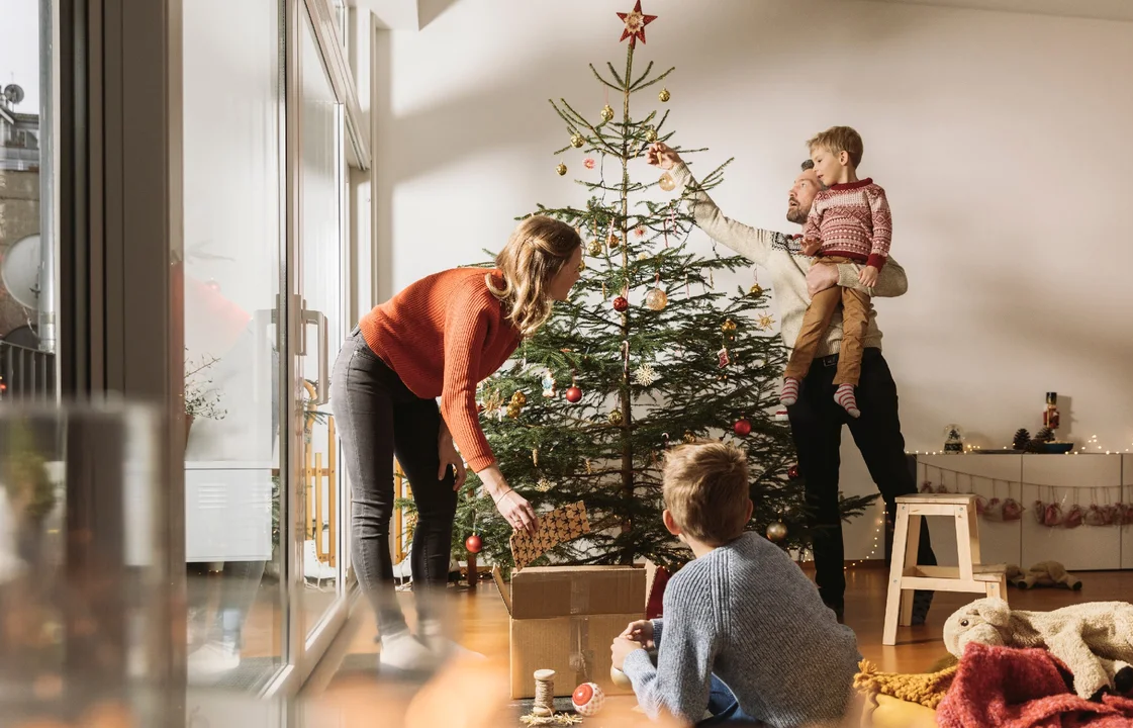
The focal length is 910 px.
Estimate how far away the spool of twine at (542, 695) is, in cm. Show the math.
Endpoints: (545, 668), (543, 716)
True size ≈ 10.4 cm
Size in pixels = √((545 - 543)² + (716 - 668)²) = 48 px
Depth = focal length × true size / size in pixels = 910 × 10.4 / 48 = 197.2 cm
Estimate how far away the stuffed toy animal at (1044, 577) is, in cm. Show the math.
Endpoints: (1006, 579), (1081, 581)
True size ≈ 30.3 cm
Size in pixels = √((1081 - 1006)² + (581 - 579)²) = 75 px
Depth = focal length × true size / size in pixels = 910 × 30.3 / 75 = 367.6 cm
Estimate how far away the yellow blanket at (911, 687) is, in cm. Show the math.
Endpoints: (853, 681), (950, 686)
True size ≈ 19.9 cm
Size in pixels = √((950 - 853)² + (686 - 681)²) = 97 px
Depth = focal length × true size / size in pixels = 910 × 19.9 / 97 = 186.7 cm
